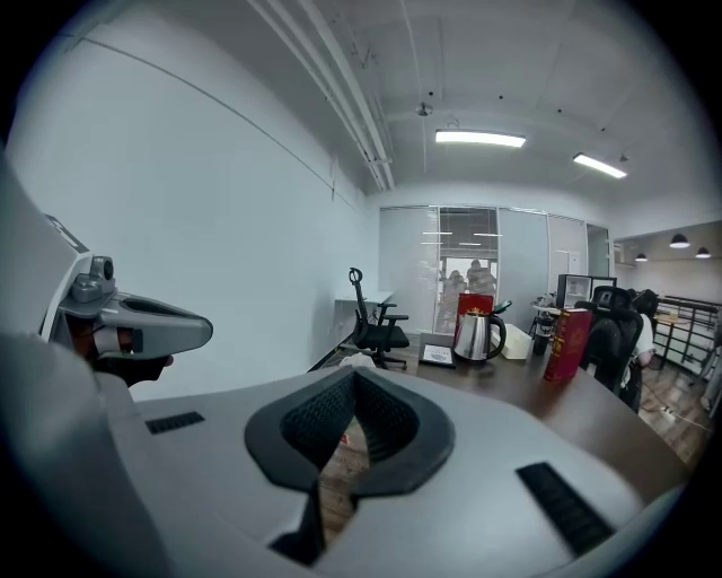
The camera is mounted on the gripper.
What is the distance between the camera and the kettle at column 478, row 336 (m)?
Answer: 0.613 m, roughly.
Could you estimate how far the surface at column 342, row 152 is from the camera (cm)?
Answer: 211.5 cm, roughly.
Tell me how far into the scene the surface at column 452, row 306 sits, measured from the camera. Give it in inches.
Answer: The surface at column 452, row 306 sits about 110.8 in away.
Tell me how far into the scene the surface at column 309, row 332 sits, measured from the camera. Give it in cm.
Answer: The depth is 167.8 cm.
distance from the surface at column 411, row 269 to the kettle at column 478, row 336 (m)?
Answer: Around 2.495 m, point to point.
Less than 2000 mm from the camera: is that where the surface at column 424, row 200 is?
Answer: No
